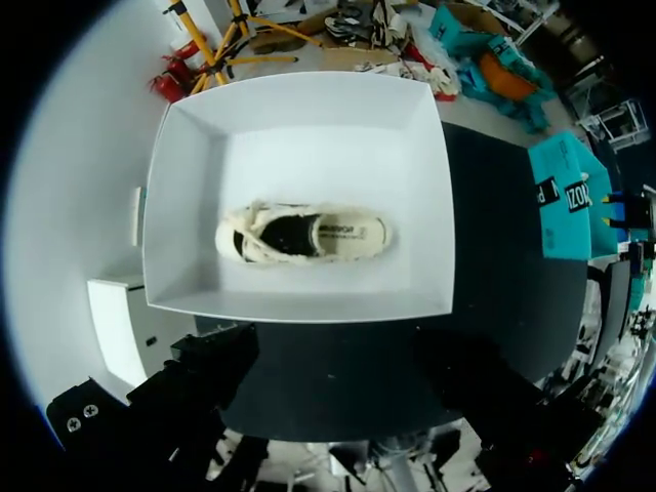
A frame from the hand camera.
Prompt: Which is at less depth: point <199, 273> or the white box near <429, 205>? Answer in a sentence.
Response: In this photo, of point <199, 273> and the white box near <429, 205>, the one closer to the camera is the white box near <429, 205>.

Prompt: Which is nearer in depth, point <269, 315> or point <496, 239>? Answer in a sentence.
Response: When point <269, 315> and point <496, 239> are compared by distance to the camera, the closer is point <269, 315>.

Prompt: Find the depth of point <393, 221>. Answer in mm. Answer in a sentence.
Response: The depth of point <393, 221> is 346 millimetres.

